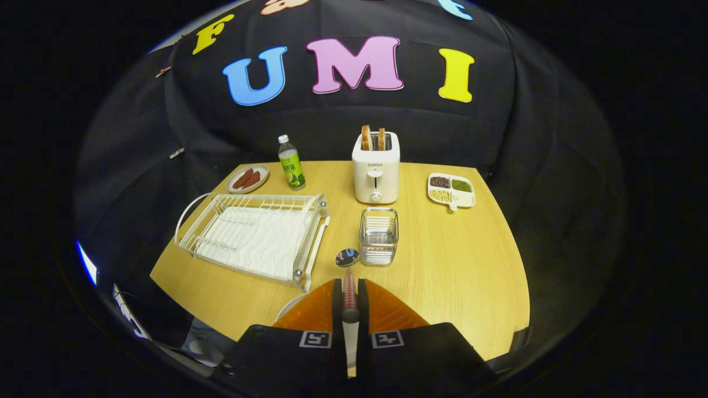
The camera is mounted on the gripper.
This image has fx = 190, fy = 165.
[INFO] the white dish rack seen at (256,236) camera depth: 45.0 cm
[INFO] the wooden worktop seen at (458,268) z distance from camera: 34.1 cm
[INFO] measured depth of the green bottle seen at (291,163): 55.0 cm
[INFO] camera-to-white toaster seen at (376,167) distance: 45.3 cm
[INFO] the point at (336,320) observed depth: 7.9 cm
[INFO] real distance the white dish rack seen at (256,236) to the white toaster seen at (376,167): 37.4 cm
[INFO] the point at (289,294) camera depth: 32.5 cm
